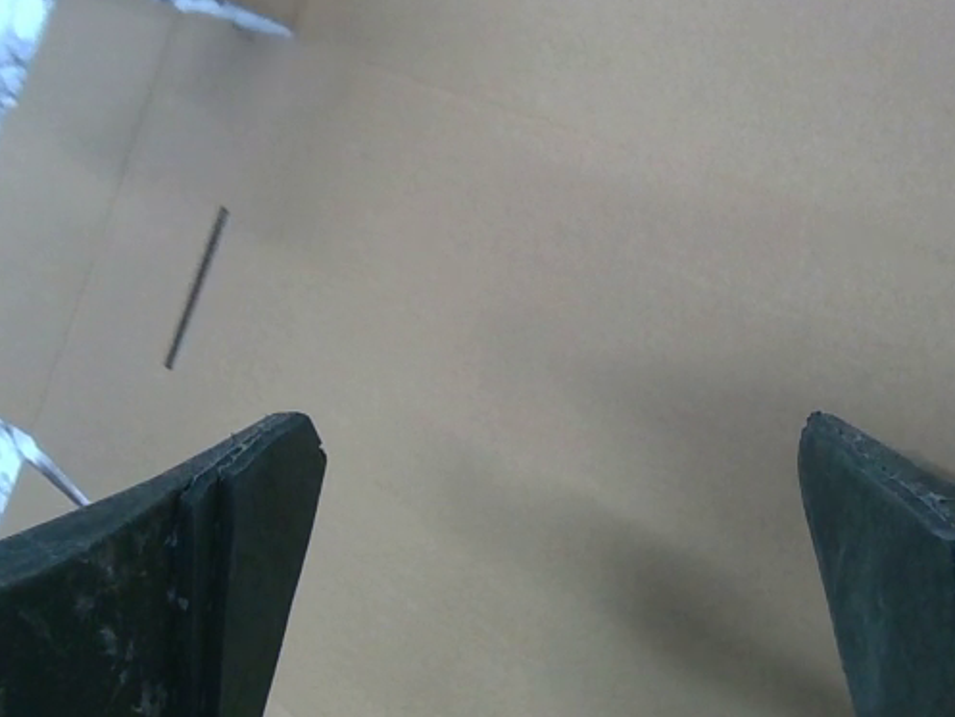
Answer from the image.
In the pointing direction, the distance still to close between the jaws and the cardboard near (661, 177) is 8 centimetres.
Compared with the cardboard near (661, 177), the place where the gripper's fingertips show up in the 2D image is lower.
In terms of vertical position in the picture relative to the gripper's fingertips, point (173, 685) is further down.
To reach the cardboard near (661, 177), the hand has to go right.
